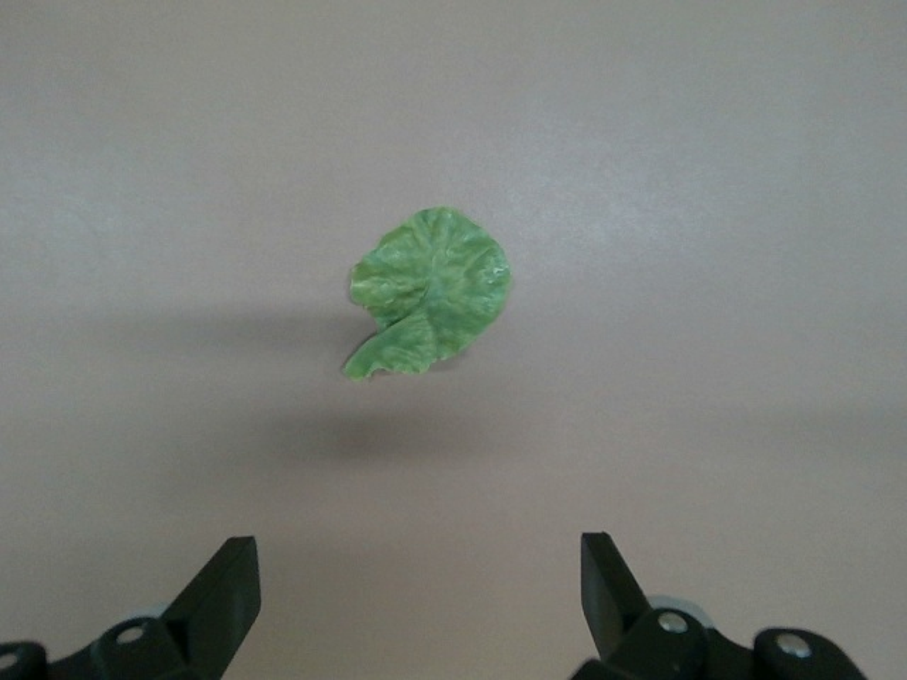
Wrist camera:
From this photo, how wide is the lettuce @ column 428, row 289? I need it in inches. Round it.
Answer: 4 in.
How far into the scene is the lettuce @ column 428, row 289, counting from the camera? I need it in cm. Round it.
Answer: 41 cm.
